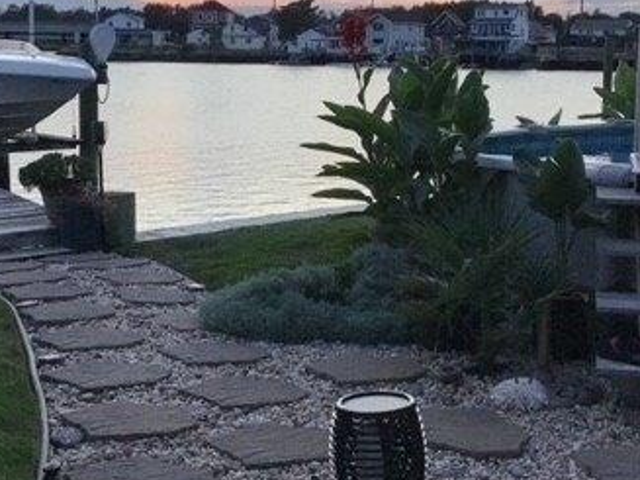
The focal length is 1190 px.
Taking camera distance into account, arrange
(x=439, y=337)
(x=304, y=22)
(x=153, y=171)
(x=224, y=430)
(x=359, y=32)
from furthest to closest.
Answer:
(x=304, y=22) → (x=153, y=171) → (x=359, y=32) → (x=439, y=337) → (x=224, y=430)

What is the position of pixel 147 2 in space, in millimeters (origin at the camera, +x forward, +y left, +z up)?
(36112, 5259, 7227)

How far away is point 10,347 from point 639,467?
113 inches

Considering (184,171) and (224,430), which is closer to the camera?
(224,430)

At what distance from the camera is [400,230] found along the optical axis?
5827 mm

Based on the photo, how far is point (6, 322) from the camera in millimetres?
6023

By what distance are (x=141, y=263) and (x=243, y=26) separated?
112 feet

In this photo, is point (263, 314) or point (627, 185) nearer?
point (627, 185)

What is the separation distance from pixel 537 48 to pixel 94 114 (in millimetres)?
21076

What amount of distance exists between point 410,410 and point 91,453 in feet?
8.30

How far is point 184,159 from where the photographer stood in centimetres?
1516

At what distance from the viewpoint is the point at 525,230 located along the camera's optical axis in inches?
212

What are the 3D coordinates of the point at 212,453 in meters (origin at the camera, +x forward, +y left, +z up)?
(4.25, 0.38, -0.75)

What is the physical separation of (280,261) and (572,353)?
281 cm

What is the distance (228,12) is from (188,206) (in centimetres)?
3246

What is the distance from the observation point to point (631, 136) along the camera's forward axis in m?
8.41

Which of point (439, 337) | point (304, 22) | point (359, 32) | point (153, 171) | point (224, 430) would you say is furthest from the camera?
point (304, 22)

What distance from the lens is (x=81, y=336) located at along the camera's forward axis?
5877 millimetres

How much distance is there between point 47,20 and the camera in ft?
51.7

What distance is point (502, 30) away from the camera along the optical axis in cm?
2917

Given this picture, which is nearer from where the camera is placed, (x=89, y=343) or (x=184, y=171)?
(x=89, y=343)

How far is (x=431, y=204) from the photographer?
5.89 metres

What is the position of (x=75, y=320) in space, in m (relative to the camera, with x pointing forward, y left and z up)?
(6.23, 1.27, -0.41)
